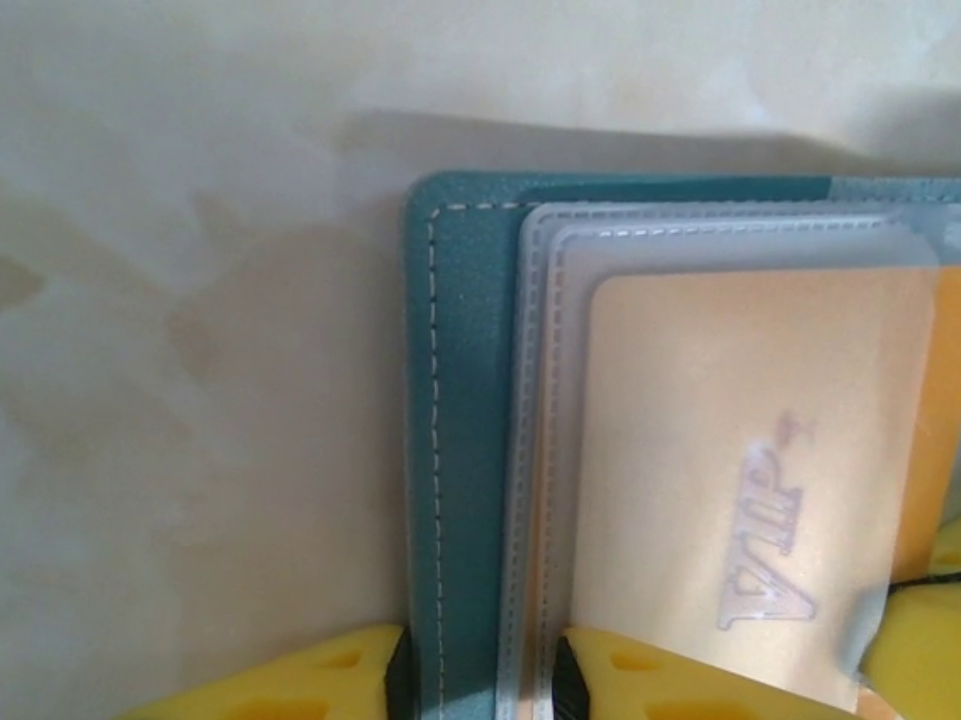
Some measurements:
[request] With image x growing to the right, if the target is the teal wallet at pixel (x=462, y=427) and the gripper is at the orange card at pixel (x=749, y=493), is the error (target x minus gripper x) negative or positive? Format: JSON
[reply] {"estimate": "negative"}
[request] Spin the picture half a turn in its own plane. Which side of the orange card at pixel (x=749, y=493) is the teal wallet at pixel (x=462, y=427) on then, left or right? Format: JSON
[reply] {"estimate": "right"}
